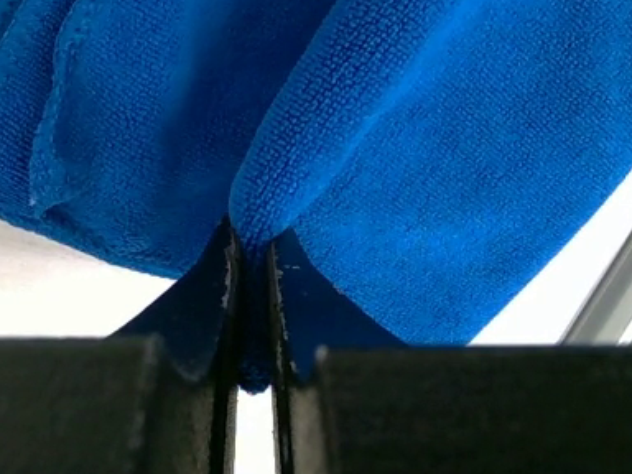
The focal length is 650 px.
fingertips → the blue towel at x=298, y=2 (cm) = 5.6
